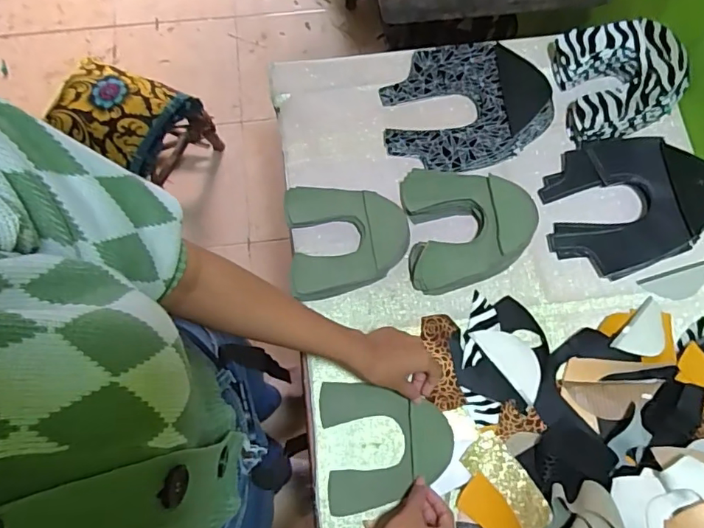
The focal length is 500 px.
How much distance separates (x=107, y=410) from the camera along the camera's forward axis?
25.0 centimetres

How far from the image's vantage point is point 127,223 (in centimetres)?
32.6

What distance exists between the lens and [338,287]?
2.196ft

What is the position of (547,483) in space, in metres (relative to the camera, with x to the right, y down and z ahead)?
(0.227, 0.254, 0.579)

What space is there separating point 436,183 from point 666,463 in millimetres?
433

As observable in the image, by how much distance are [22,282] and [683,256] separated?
2.477 feet

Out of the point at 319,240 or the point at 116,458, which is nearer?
the point at 116,458

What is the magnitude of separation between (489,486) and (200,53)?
1525 mm

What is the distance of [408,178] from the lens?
2.311 ft

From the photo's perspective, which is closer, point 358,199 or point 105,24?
point 358,199

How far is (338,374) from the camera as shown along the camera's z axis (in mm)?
651

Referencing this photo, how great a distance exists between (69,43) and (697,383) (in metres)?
1.85

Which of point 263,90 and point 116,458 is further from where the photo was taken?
point 263,90

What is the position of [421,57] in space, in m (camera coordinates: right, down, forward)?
(0.104, -0.308, 0.751)

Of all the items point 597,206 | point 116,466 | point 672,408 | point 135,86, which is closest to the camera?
point 116,466

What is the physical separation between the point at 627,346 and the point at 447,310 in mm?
228

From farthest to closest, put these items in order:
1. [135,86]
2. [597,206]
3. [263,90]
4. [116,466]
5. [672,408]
[263,90] → [135,86] → [597,206] → [672,408] → [116,466]

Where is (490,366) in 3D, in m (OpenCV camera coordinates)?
(0.181, 0.134, 0.653)

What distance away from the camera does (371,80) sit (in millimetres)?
768

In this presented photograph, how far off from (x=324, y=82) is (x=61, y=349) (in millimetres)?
640

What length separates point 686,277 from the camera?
2.224 ft

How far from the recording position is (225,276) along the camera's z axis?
17.48 inches

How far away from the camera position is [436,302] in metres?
0.68
